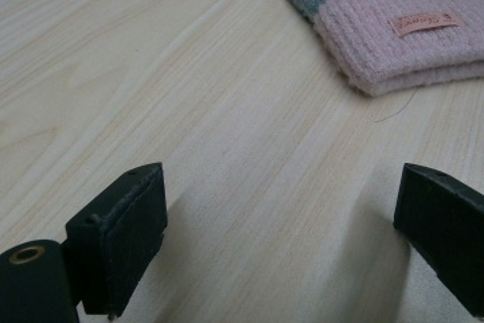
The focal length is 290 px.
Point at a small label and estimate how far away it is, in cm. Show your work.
Location: (420, 22)
Edge pixels: (393, 27), (456, 17)
Apparent span = sqrt((456 - 393)^2 + (27 - 17)^2) = 64 px
Physical span: about 2.8 cm
Depth = focal length * physical span / apparent span = 290 * 2.8 / 64 = 12.7 cm
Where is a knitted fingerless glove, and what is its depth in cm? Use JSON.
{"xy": [464, 43], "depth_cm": 12.2}
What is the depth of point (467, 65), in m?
0.13
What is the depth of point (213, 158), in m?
0.12
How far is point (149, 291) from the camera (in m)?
0.09
